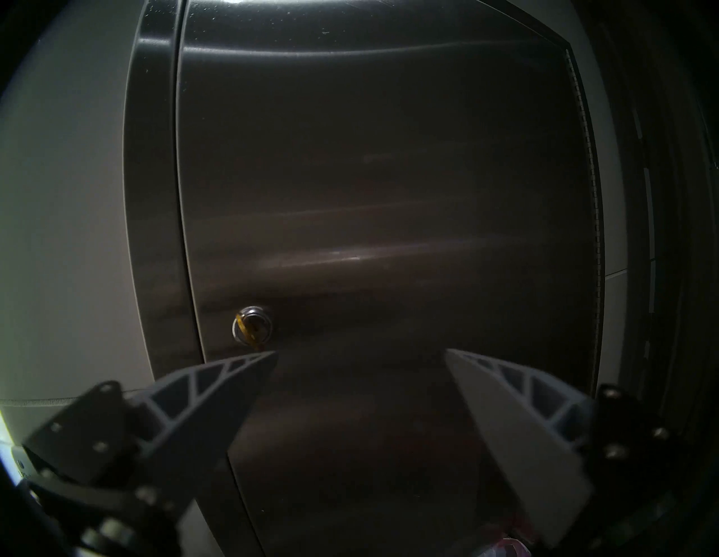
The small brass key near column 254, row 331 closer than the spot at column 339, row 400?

yes

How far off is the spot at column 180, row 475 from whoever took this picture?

2.4 in

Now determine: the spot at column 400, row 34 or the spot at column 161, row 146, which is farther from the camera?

the spot at column 400, row 34

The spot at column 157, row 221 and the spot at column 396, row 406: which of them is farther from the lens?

the spot at column 396, row 406

